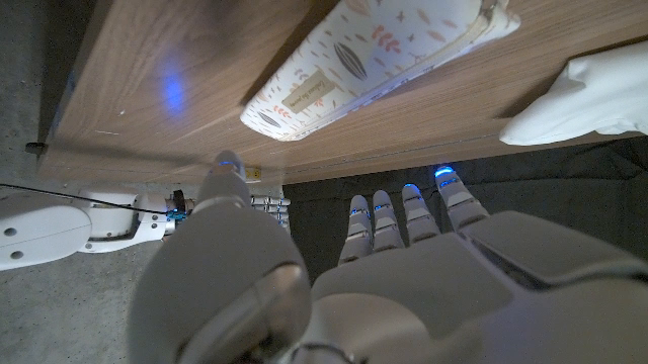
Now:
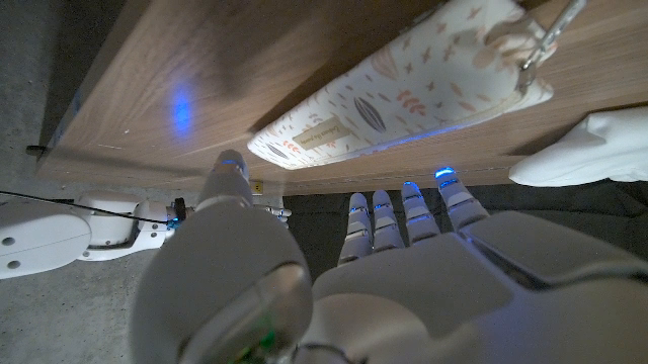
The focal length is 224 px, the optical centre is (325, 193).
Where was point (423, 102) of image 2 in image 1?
[396, 37]
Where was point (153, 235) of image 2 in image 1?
[153, 226]
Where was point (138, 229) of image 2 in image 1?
[138, 220]
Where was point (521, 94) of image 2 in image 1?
[487, 20]
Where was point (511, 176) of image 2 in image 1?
[502, 137]
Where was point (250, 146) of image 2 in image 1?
[243, 117]
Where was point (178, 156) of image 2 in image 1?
[175, 140]
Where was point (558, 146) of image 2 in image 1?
[543, 97]
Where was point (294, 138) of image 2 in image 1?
[283, 101]
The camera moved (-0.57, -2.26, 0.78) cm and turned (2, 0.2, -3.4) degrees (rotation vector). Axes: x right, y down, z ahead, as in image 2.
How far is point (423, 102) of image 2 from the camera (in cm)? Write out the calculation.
In image 1: (396, 37)
Lens distortion: small, but non-square pixels can throw off triangulation
Estimated depth ≈ 9.0 cm
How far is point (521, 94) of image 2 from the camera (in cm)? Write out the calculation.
In image 1: (487, 20)
Lens distortion: small, but non-square pixels can throw off triangulation
Estimated depth ≈ 8.6 cm
